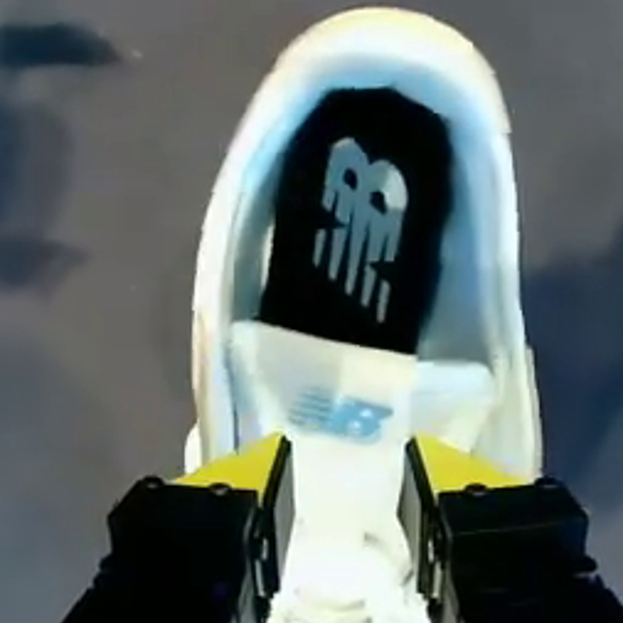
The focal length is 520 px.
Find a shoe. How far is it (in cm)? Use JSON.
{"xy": [355, 267], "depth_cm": 17.6}
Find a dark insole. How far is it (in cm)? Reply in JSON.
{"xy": [368, 168], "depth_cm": 17.3}
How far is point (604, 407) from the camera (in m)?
0.231
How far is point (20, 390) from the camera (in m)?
0.212
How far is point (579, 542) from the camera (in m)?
0.071
